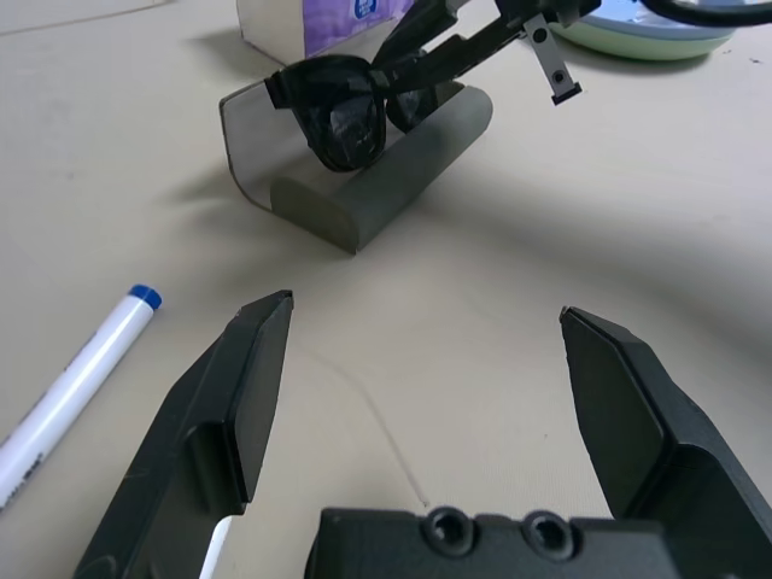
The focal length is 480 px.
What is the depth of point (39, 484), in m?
0.163
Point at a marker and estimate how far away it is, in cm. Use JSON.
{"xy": [41, 428], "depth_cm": 16.6}
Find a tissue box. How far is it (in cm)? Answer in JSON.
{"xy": [293, 30], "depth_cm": 34.8}
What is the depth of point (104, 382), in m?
0.190
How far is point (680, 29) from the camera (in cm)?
39.6
